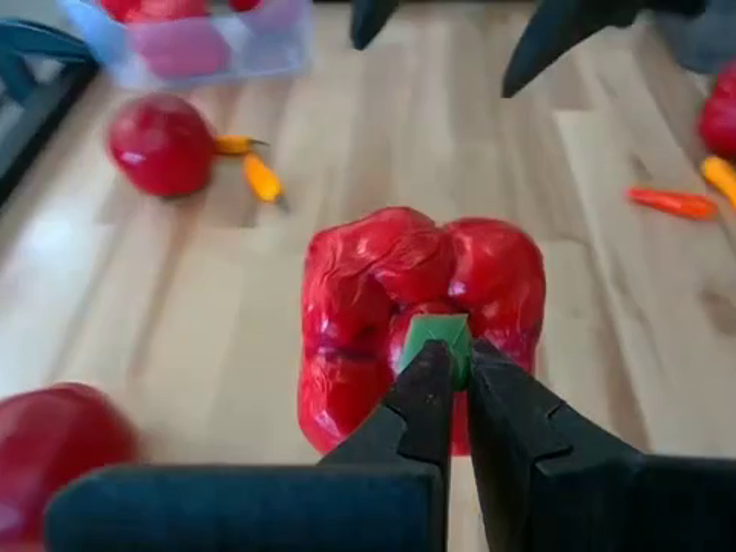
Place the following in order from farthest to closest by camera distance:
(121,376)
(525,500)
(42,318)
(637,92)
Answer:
1. (637,92)
2. (42,318)
3. (121,376)
4. (525,500)

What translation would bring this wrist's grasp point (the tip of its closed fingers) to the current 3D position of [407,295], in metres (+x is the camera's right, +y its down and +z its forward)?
(-0.011, -0.015, 0.013)

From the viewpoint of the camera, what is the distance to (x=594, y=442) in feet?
0.197

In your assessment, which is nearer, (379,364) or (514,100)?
(379,364)

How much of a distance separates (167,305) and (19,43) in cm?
32.1

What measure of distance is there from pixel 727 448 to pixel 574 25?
21.0 centimetres

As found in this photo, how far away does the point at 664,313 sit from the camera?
10.82 inches

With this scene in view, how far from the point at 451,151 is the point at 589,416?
0.220 meters

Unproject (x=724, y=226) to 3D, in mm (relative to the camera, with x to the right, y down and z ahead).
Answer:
(238, -33, 310)

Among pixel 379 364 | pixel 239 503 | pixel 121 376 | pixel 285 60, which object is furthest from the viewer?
pixel 285 60

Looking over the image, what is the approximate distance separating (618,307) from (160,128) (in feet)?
1.008

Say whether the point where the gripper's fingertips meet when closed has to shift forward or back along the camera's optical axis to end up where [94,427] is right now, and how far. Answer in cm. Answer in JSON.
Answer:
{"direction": "forward", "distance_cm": 11.0}

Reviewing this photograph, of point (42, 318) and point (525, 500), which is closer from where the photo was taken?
point (525, 500)

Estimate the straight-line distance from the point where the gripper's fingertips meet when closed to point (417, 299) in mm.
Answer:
21

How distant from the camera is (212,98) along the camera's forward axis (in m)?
0.443

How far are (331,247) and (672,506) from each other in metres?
0.103

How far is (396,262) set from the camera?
121mm

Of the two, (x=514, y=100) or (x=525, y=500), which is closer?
(x=525, y=500)

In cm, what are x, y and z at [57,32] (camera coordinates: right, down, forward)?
(-26.6, -20.9, 45.2)

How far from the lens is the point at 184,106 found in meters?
0.349

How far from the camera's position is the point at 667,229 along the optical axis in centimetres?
31.3

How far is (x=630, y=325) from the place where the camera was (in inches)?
10.71

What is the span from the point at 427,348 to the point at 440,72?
0.402 m

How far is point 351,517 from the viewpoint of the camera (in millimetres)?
36

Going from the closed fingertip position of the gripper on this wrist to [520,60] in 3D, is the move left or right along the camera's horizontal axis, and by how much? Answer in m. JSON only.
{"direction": "right", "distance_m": 0.036}

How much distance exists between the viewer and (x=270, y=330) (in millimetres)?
293

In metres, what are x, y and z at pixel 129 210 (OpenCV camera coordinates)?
(-0.166, -0.046, 0.364)
